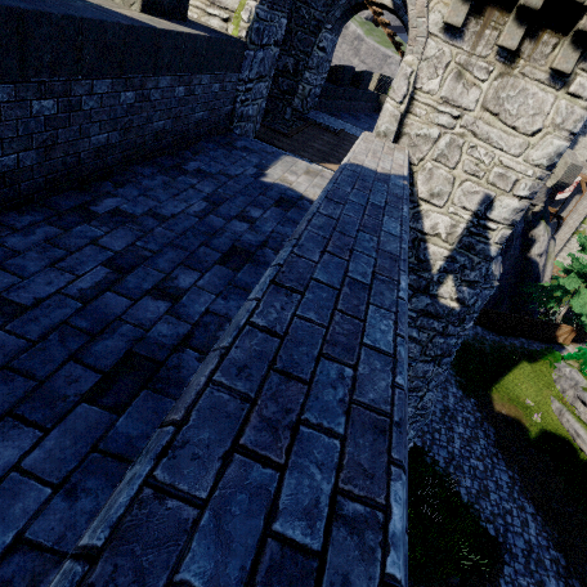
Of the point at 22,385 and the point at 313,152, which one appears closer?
the point at 22,385

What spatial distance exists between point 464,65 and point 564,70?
5.34 feet

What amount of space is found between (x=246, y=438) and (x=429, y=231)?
810cm

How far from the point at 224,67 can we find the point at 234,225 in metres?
3.73

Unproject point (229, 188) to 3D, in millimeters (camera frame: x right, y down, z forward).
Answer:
(-936, -1570, 6256)

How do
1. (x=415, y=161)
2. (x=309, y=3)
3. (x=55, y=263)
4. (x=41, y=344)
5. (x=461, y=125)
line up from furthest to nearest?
(x=309, y=3) > (x=415, y=161) > (x=461, y=125) > (x=55, y=263) > (x=41, y=344)

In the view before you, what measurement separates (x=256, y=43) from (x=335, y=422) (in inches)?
336

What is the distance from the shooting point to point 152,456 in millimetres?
1388

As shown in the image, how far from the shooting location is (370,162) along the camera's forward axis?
5.99 m

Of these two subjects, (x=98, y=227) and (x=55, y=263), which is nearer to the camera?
(x=55, y=263)

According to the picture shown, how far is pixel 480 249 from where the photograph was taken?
28.5 ft

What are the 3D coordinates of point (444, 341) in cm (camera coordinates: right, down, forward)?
(368, 117, 977)

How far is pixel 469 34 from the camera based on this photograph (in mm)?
7026

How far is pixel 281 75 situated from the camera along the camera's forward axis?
15.4 m

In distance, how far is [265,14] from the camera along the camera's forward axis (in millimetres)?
8089

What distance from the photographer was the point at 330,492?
1.47 metres

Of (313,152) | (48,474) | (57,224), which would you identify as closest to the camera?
(48,474)

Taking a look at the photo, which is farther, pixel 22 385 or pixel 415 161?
pixel 415 161

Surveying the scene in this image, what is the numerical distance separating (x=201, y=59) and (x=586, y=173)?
49321mm

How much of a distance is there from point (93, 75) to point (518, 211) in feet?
25.2

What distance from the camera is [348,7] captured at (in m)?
13.9

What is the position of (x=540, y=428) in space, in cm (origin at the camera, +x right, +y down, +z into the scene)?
(1238, 673, 1990)

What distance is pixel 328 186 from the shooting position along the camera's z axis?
446 cm
